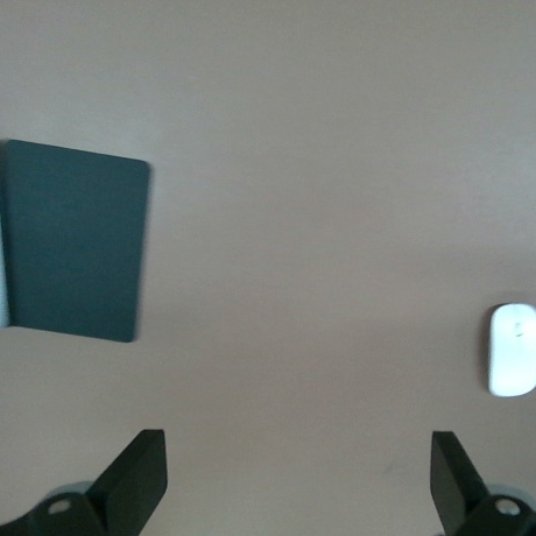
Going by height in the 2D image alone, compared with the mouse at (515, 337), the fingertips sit lower.
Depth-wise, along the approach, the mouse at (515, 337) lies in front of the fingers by 34 centimetres.
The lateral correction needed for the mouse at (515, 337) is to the right.
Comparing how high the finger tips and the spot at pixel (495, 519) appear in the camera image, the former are higher.
